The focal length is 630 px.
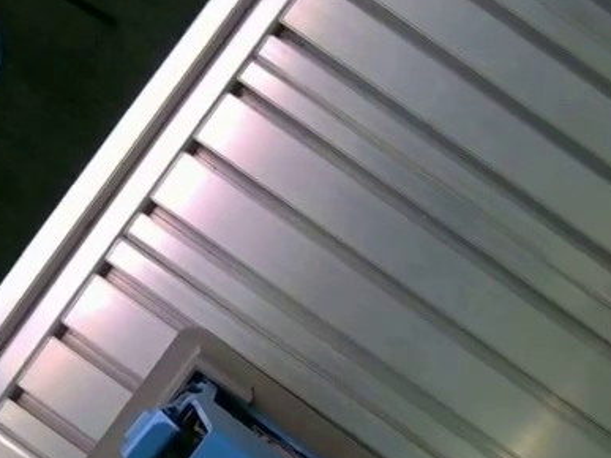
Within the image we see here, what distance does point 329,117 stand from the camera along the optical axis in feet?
1.129

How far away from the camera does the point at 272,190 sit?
0.335 m

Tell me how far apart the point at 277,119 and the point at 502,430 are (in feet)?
0.668

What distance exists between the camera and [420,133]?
347 millimetres

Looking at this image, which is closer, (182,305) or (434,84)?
(182,305)

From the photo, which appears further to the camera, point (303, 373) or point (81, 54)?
point (81, 54)

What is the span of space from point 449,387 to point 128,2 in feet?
3.573

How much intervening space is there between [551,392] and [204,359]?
0.184 meters

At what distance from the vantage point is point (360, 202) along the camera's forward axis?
1.109 ft

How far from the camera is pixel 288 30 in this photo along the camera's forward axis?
350mm

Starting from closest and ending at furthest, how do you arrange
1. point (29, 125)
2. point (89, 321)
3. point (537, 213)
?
point (89, 321) → point (537, 213) → point (29, 125)

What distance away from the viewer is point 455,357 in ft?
1.083

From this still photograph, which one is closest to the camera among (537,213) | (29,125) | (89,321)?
(89,321)

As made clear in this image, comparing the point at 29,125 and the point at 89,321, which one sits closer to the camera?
the point at 89,321

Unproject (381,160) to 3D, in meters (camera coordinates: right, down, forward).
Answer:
(0.040, -0.036, 0.343)

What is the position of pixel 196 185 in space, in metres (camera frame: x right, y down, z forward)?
(-0.058, -0.023, 0.331)

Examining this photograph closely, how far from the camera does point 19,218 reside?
1112 mm

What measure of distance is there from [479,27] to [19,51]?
105.0 centimetres

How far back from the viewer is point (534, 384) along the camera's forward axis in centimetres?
33.2

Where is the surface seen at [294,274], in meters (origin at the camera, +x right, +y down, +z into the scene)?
(-0.006, 0.024, 0.329)

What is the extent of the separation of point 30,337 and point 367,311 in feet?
0.578

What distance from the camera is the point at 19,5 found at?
46.49 inches

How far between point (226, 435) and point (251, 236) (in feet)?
0.559
